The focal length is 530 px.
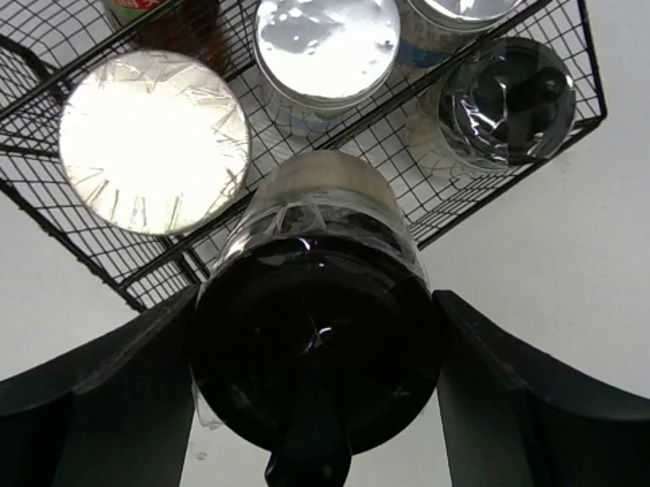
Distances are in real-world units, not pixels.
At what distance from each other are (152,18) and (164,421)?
146 millimetres

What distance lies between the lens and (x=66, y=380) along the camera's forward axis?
0.272ft

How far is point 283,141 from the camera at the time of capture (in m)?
0.379

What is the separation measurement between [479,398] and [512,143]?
0.587 feet

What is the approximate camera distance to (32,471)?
0.065m

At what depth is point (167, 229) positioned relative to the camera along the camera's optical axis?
195mm

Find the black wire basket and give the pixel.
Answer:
[0, 152]

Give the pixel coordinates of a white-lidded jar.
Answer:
[154, 143]

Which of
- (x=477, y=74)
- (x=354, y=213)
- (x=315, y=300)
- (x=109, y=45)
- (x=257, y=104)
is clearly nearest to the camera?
(x=315, y=300)

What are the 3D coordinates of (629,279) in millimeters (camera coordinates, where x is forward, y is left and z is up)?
(411, -244, -29)

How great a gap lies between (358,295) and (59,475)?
65mm

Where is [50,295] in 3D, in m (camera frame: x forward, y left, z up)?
(0.381, 0.197, -0.037)

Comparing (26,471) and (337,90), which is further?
(337,90)

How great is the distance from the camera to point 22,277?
378mm

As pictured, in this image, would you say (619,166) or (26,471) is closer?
(26,471)

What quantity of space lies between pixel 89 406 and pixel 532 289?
38.3cm

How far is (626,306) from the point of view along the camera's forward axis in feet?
1.357

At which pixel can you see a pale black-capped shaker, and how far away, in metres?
(315, 343), 0.116 metres

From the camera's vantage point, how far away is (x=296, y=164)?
0.609 ft

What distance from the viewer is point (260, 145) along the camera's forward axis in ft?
1.240
